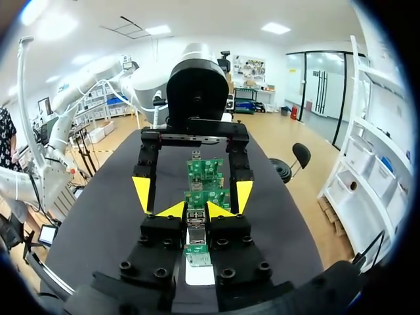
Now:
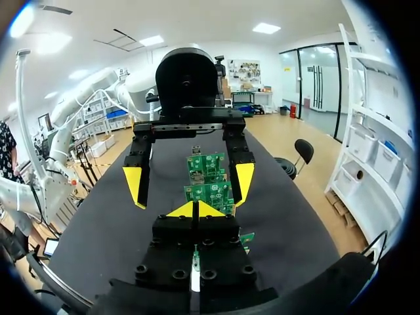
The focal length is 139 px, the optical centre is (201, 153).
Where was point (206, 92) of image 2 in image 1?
[215, 106]
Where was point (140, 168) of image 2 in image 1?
[149, 179]
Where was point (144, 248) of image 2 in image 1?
hidden
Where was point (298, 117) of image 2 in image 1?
[298, 119]
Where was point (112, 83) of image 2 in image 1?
[116, 74]
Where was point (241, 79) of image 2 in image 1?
[245, 76]
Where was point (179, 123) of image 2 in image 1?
[186, 134]
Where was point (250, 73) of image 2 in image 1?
[255, 70]
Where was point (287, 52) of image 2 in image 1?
[294, 54]
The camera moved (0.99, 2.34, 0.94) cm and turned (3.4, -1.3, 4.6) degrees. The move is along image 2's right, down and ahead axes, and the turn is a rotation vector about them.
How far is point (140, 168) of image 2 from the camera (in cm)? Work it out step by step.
Same point in image 1: (149, 179)
Lens distortion: too large to triangulate
Depth by eye ≈ 12.2 cm
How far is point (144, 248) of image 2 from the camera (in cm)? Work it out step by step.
Same point in image 1: hidden, so can't triangulate
Depth by eye ≈ 21.6 cm
